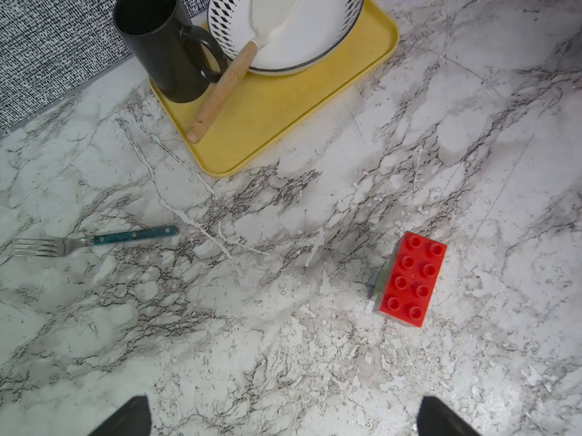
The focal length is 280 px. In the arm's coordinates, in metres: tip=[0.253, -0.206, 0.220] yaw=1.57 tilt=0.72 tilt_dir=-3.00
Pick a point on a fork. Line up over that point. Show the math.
Fork: at (95, 243)
Where the gripper would land: (303, 352)
Gap right in the image ≈ -0.265 m
Gap up in the image ≈ 0.124 m
Image right, in the arm's axes = (cos(yaw), sin(yaw)) = (cos(1.57), sin(1.57)) = (0.001, 1.000)
Image up, in the arm's axes = (-sin(yaw), cos(yaw)) = (-1.000, 0.001)
Move = gap right · image right + gap up · image up = -0.265 · (0.001, 1.000) + 0.124 · (-1.000, 0.001) = (-0.124, -0.265) m
New position = tip + move = (0.253, -0.206) + (-0.124, -0.265) = (0.129, -0.471) m
Distance to move = √((-0.124)² + (-0.265)²) = 0.293 m
Lined up to begin with (within 0.02 m)? 0.293 ≥ 0.02, so no
